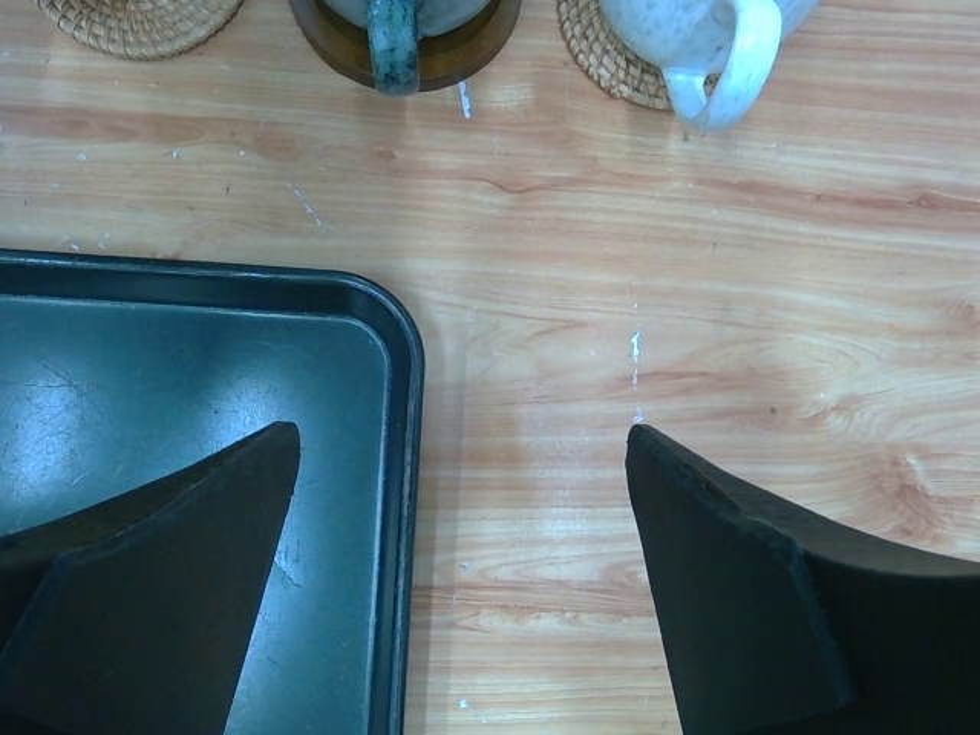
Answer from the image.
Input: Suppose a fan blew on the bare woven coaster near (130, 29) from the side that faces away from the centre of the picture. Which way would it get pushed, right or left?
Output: Right.
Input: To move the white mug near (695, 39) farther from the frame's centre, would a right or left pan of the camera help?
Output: Left.
